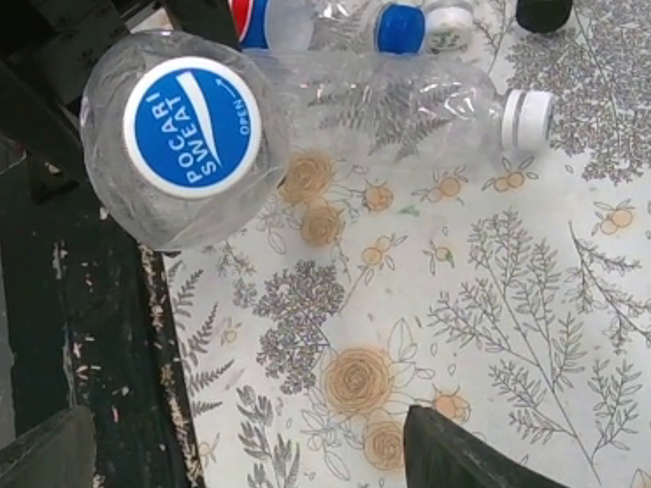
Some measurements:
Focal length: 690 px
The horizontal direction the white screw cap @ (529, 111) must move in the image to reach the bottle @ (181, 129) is left.
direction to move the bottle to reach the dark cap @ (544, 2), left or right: right
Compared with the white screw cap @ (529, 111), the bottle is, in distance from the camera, closer.
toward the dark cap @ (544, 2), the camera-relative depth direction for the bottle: farther
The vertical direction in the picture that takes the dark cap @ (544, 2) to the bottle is down.
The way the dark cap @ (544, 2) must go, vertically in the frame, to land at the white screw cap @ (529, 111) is down.
